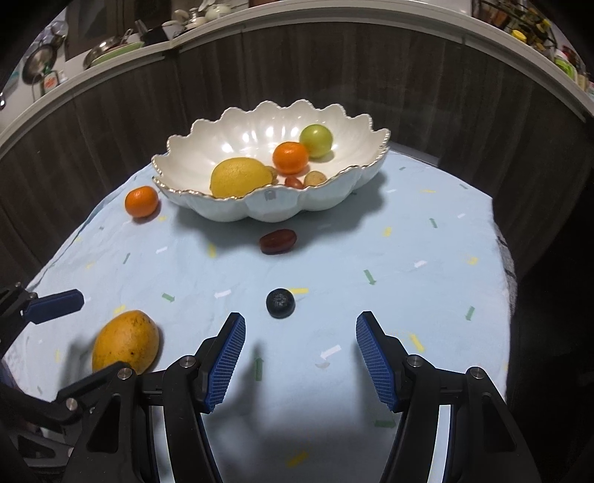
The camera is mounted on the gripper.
If the tangerine at pixel column 141, row 200 tows the blueberry behind it, which way is the pair heading in the image, right or left?
Options: left | right
left
Which vertical edge of the picture, left or right, is furthest from the tangerine at pixel column 141, row 200?
Options: right | left
right
